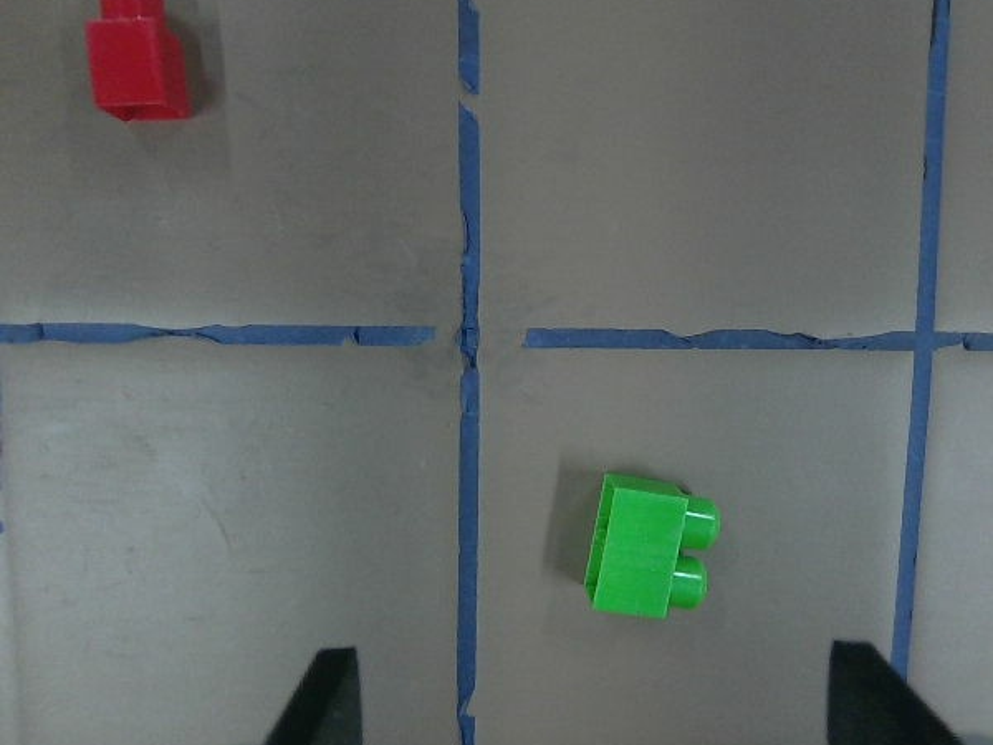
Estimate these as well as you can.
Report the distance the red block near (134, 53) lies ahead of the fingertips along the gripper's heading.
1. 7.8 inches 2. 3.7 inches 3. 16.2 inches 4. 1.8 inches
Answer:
1
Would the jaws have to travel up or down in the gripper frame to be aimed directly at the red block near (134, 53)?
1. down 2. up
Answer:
2
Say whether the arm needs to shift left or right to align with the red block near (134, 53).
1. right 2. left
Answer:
2
